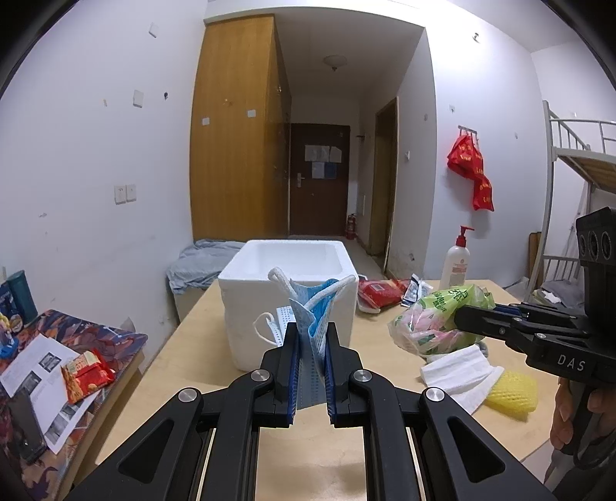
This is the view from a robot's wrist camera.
distance the spot at pixel (x=239, y=197) to the wooden table at (x=193, y=347): 146.2 cm
distance the spot at pixel (x=296, y=446) to the spot at pixel (x=429, y=340): 20.4 cm
distance the spot at pixel (x=255, y=130) to the spot at pixel (x=400, y=233): 163.5 cm
distance the spot at pixel (x=219, y=326) to the spot at pixel (x=184, y=191): 147.5 cm
farther of the spot at pixel (x=296, y=446) and the wooden table at (x=193, y=347): the wooden table at (x=193, y=347)
the spot at pixel (x=400, y=233) depth: 223.1 cm
far object the spot at pixel (x=255, y=130) vs the spot at pixel (x=429, y=340): the spot at pixel (x=255, y=130)
the spot at pixel (x=239, y=197) observed depth: 164.3 cm
